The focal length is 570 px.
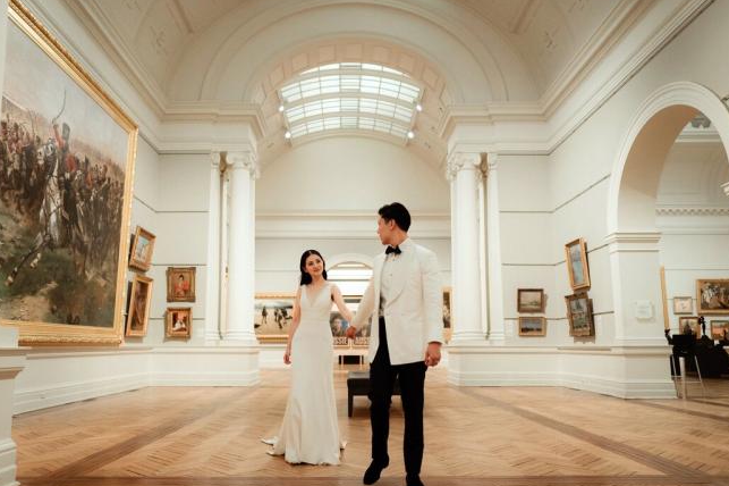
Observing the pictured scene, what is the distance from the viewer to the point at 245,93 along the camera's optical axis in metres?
13.9

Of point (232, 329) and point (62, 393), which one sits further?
point (232, 329)

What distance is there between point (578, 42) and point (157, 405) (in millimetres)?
10467

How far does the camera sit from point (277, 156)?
78.7ft

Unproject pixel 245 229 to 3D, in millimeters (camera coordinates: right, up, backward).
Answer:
(-2893, 314, -13648)

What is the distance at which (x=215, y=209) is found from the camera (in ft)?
43.9

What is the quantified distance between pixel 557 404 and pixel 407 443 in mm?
5888

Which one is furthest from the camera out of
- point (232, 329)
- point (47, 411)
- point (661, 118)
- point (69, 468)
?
point (232, 329)

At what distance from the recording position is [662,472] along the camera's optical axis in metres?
4.27

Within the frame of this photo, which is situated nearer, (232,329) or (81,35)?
(81,35)

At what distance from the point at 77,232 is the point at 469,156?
8.91 m

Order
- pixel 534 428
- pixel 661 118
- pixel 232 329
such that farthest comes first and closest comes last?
pixel 232 329 > pixel 661 118 > pixel 534 428

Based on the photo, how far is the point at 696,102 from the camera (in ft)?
26.4

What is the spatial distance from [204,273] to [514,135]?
26.4 ft

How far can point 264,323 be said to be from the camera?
22779 millimetres

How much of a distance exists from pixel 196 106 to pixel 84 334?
6.64m

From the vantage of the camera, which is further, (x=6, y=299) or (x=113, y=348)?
(x=113, y=348)

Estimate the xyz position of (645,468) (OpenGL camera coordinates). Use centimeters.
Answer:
(218, -175, -443)

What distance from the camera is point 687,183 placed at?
18.3m

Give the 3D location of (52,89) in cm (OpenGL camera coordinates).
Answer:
(-443, 218, -794)

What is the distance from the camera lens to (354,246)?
24.1 metres

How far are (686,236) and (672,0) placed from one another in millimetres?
11999

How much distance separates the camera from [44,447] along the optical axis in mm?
5055
